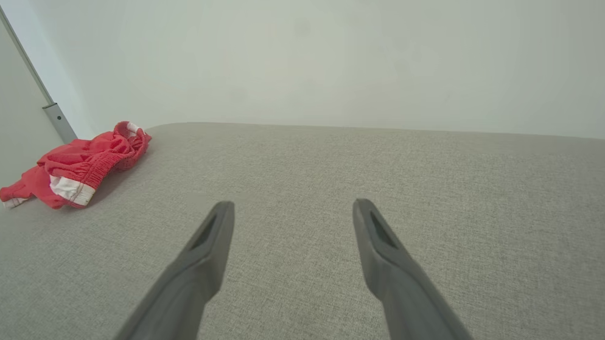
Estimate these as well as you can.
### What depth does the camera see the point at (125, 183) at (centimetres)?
37.4 centimetres

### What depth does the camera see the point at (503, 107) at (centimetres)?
47.2 centimetres

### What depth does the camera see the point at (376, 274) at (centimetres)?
8.1 centimetres

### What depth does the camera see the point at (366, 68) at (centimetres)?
54.2 centimetres

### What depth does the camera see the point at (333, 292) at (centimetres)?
18.3 centimetres

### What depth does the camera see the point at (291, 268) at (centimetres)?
20.6 centimetres

